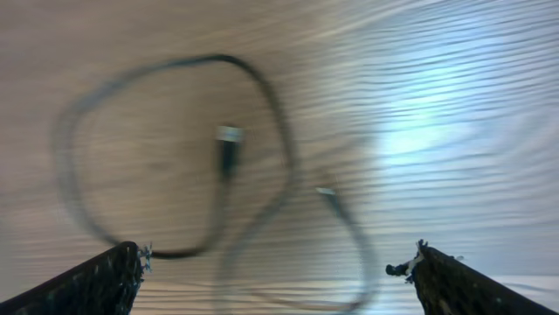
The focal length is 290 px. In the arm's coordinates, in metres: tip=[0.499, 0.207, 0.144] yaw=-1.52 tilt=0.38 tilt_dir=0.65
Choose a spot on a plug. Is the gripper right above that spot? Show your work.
Plug: at (230, 134)
Spot straight below the gripper: (318, 173)
Error right in the image ≈ -0.078 m
Error up in the image ≈ 0.031 m
Image right, in the arm's axes = (cos(yaw), sin(yaw)) = (cos(-1.52), sin(-1.52)) = (0.051, -0.999)
Image up, in the arm's axes = (-sin(yaw), cos(yaw)) = (0.999, 0.051)
Move = error right · image right + error up · image up = -0.078 · (0.051, -0.999) + 0.031 · (0.999, 0.051) = (0.027, 0.080) m
New position = tip + move = (0.499, 0.207) + (0.027, 0.080) = (0.526, 0.287) m
Distance to move = √(0.027² + 0.080²) = 0.084 m
Lined up (within 0.02 m)? 0.084 ≥ 0.02, so no
